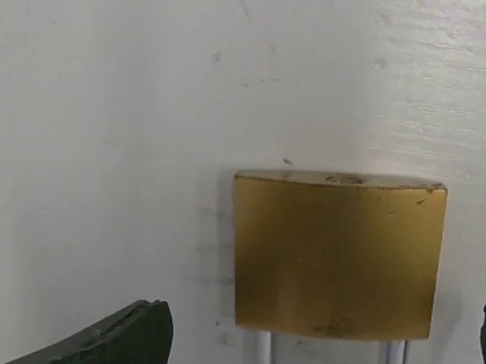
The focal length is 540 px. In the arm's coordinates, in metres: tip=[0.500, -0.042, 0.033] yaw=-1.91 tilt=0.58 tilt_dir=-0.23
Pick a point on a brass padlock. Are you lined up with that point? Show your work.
Brass padlock: at (336, 248)
Where the gripper would land: (323, 314)
Gap right in the picture ≈ 0.004 m
Gap up in the picture ≈ 0.019 m
Picture right, in the arm's axes = (cos(yaw), sin(yaw)) = (cos(-1.91), sin(-1.91)) = (-0.333, -0.943)
Picture up, in the arm's axes = (-sin(yaw), cos(yaw)) = (0.943, -0.333)
Move = gap right · picture right + gap up · picture up = 0.004 · (-0.333, -0.943) + 0.019 · (0.943, -0.333) = (0.017, -0.010) m
Goal = tip + move = (0.500, -0.042) + (0.017, -0.010) = (0.517, -0.052) m
Length of the move = √(0.017² + (-0.010)²) = 0.01972 m
Lined up (within 0.02 m)? 0.01972 < 0.02, so yes
